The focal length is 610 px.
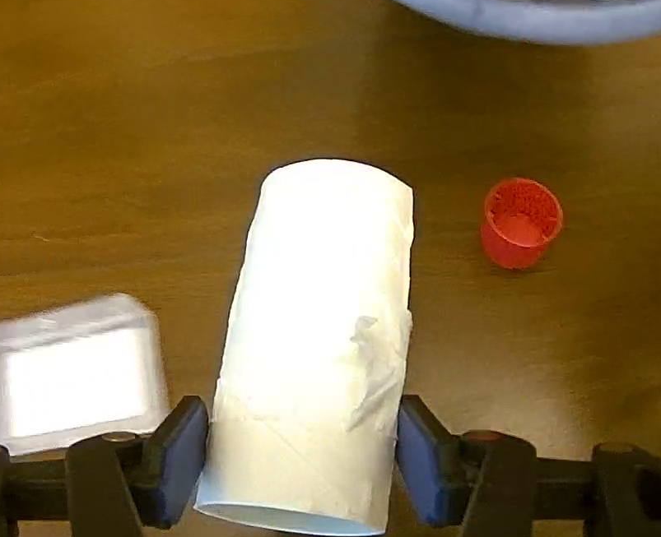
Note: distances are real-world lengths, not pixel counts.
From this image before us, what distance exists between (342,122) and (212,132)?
67 mm

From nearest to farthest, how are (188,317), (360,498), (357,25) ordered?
(360,498) → (188,317) → (357,25)

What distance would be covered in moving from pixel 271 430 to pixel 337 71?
0.24 metres

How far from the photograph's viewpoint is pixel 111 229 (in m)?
0.29

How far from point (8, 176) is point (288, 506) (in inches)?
10.76

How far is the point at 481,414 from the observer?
0.780ft

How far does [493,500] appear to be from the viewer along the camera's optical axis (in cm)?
8.1

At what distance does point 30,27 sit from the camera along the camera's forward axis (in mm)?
370

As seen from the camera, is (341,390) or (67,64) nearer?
(341,390)

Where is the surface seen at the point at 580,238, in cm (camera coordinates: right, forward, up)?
(11.6, 27.1, 1.4)

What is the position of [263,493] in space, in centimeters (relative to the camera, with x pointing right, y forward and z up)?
(-1.4, 12.1, -4.7)

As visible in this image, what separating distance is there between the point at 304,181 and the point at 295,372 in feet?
0.17

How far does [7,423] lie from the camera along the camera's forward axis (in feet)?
0.79

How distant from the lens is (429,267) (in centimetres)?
26.9

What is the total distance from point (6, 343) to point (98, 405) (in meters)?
0.06

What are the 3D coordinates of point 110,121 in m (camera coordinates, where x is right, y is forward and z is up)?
(-0.121, 0.320, 0.082)

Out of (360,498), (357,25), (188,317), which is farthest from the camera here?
(357,25)

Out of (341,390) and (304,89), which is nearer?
(341,390)

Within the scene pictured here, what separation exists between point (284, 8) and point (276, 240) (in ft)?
0.83

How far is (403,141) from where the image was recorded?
0.986 feet

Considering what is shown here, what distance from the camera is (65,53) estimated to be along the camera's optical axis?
352mm

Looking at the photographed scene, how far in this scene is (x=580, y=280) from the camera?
0.26 metres

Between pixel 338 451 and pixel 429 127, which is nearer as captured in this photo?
pixel 338 451
